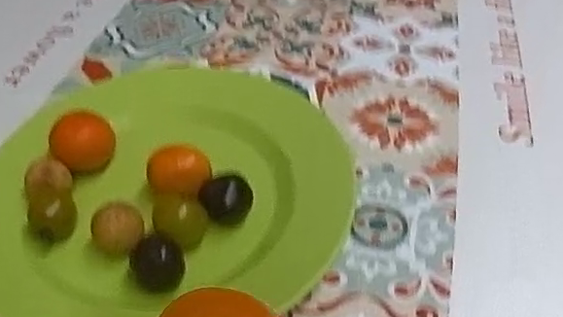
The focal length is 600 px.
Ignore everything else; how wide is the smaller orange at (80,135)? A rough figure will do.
4 centimetres
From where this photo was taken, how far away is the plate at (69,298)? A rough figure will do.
29 centimetres
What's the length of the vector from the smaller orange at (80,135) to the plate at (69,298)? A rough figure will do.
10 centimetres
